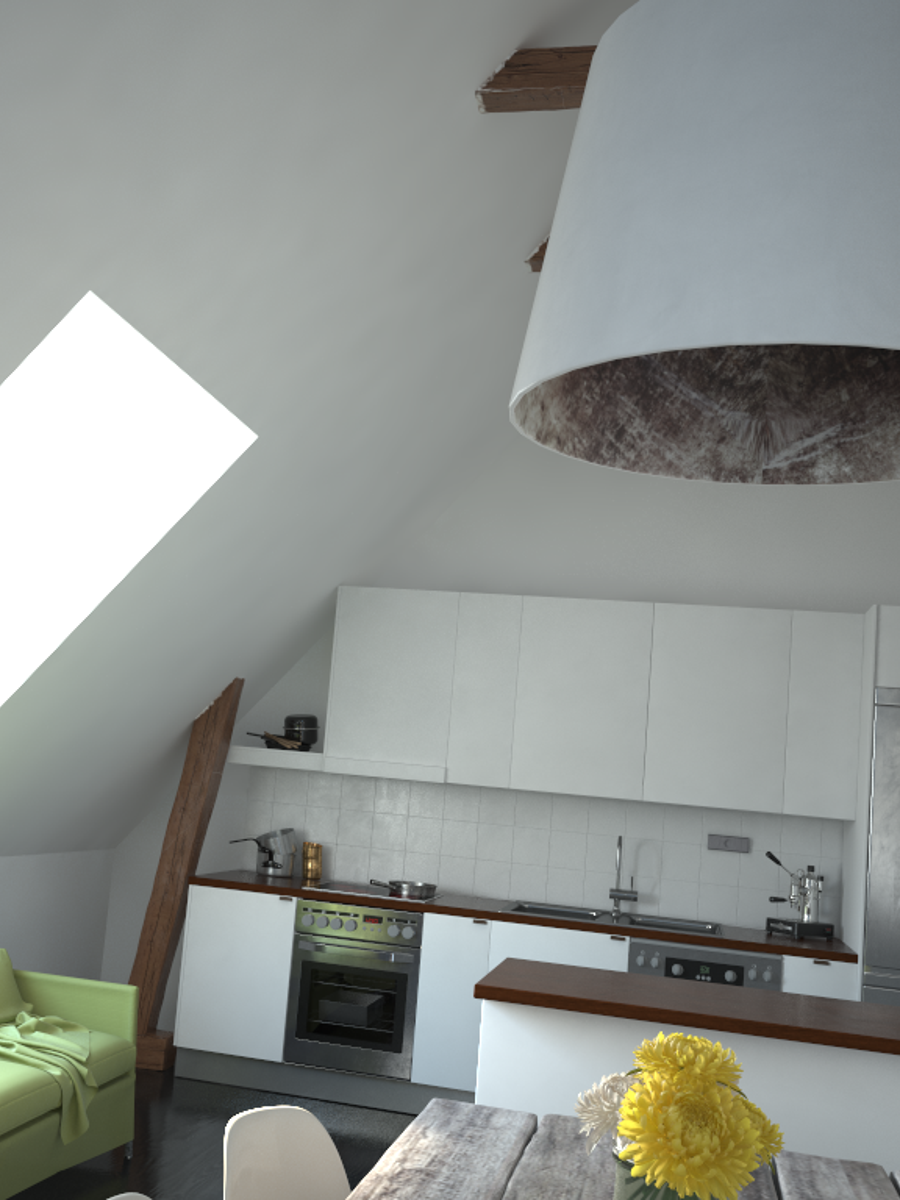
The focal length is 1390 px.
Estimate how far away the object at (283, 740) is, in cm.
700.8
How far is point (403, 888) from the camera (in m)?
6.561
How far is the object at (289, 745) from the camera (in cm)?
695.0
